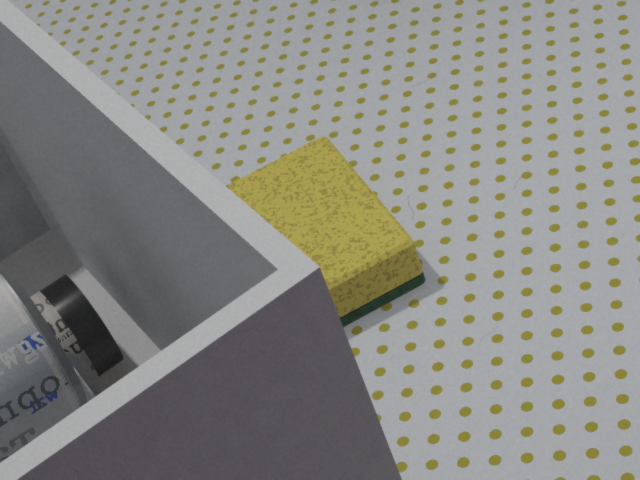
Seen from the camera, of point [163, 367] and the sponge seen at [335, 226] the further one is the sponge seen at [335, 226].
The distance between the lens and point [381, 204] is 665 mm.
In this image, the depth of point [630, 444] is roughly 561 mm.
The distance between the lens and point [507, 51] is 774 mm.
